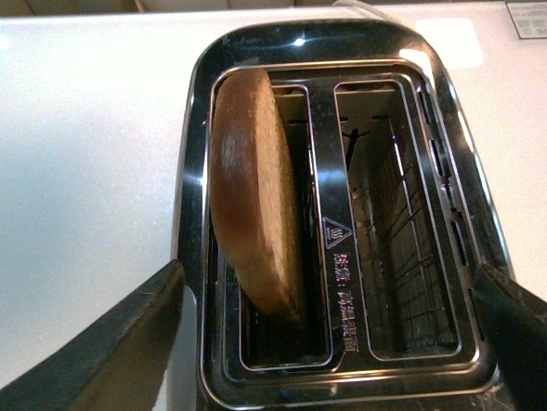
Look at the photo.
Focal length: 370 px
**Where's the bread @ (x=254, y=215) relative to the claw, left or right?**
Hmm, left.

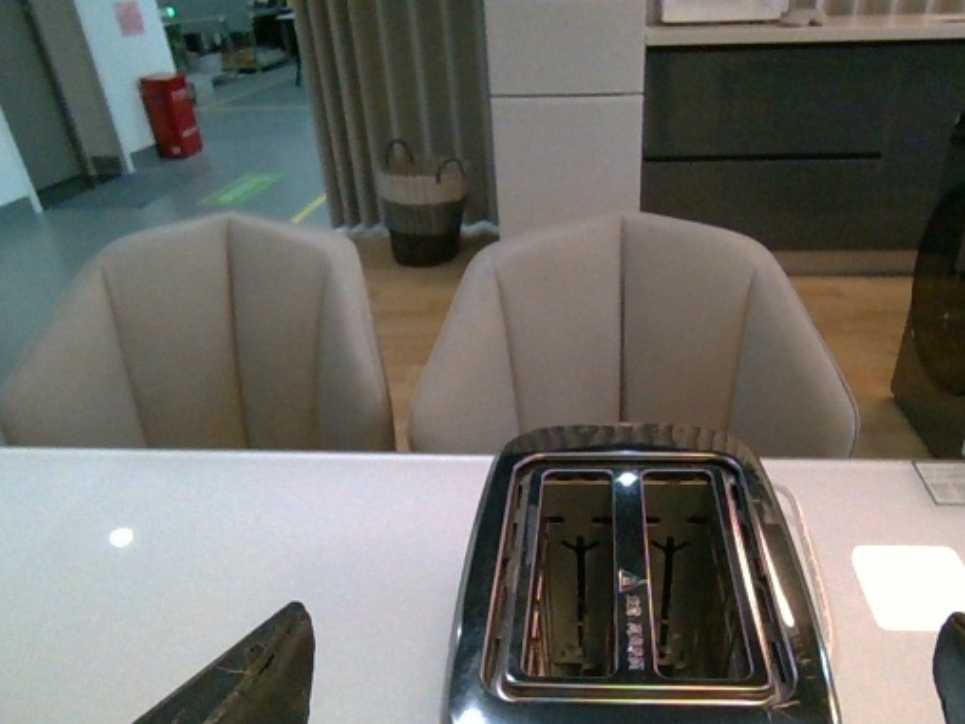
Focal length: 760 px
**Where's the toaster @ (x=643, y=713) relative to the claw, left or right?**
Hmm, right.

